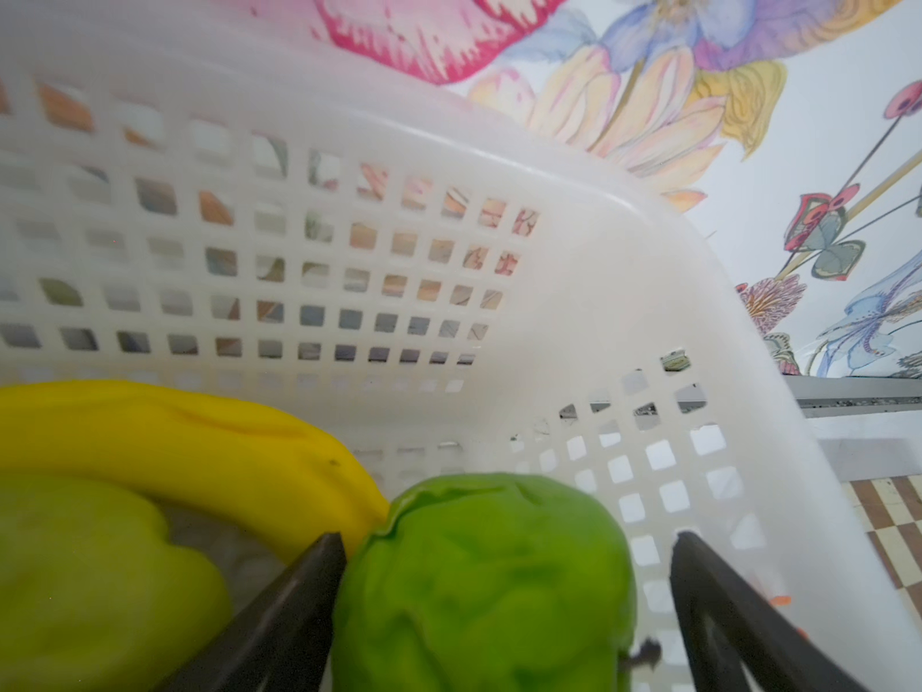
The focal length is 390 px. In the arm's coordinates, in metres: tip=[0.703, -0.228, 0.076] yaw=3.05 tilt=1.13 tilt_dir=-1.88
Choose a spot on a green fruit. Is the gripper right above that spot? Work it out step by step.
Green fruit: pixel (486, 594)
Going straight down, the gripper lands at: (506, 560)
Offset right in the image: about -0.013 m
Offset up in the image: about -0.008 m
Image right, in the arm's axes = (cos(yaw), sin(yaw)) = (cos(3.05), sin(3.05)) = (-0.996, 0.091)
Image up, in the arm's axes = (-sin(yaw), cos(yaw)) = (-0.091, -0.996)
Move = offset right * image right + offset up * image up = -0.013 * (-0.996, 0.091) + (-0.008) * (-0.091, -0.996) = (0.014, 0.007) m
New position = tip + move = (0.703, -0.228) + (0.014, 0.007) = (0.717, -0.221) m
Distance to move = sqrt(0.014^2 + 0.007^2) = 0.016 m
Lined up (within 0.02 m)? 0.016 < 0.02, so yes
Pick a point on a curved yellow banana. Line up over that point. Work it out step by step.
Curved yellow banana: pixel (220, 455)
Going straight down, the gripper lands at: (506, 560)
Offset right in the image: about -0.067 m
Offset up in the image: about 0.019 m
Image right, in the arm's axes = (cos(yaw), sin(yaw)) = (cos(3.05), sin(3.05)) = (-0.996, 0.091)
Image up, in the arm's axes = (-sin(yaw), cos(yaw)) = (-0.091, -0.996)
Move = offset right * image right + offset up * image up = -0.067 * (-0.996, 0.091) + 0.019 * (-0.091, -0.996) = (0.065, -0.025) m
New position = tip + move = (0.703, -0.228) + (0.065, -0.025) = (0.768, -0.253) m
Distance to move = sqrt(0.065^2 + (-0.025)^2) = 0.070 m
Lined up before moving (within 0.02 m)? 0.070 >= 0.02, so no
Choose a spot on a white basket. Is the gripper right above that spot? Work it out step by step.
White basket: pixel (616, 292)
Going straight down, the gripper lands at: (506, 560)
Offset right in the image: about 0.023 m
Offset up in the image: about 0.065 m
Image right, in the arm's axes = (cos(yaw), sin(yaw)) = (cos(3.05), sin(3.05)) = (-0.996, 0.091)
Image up, in the arm's axes = (-sin(yaw), cos(yaw)) = (-0.091, -0.996)
Move = offset right * image right + offset up * image up = 0.023 * (-0.996, 0.091) + 0.065 * (-0.091, -0.996) = (-0.029, -0.063) m
New position = tip + move = (0.703, -0.228) + (-0.029, -0.063) = (0.674, -0.291) m
Distance to move = sqrt((-0.029)^2 + (-0.063)^2) = 0.069 m
Lined up (within 0.02 m)? 0.069 >= 0.02, so no
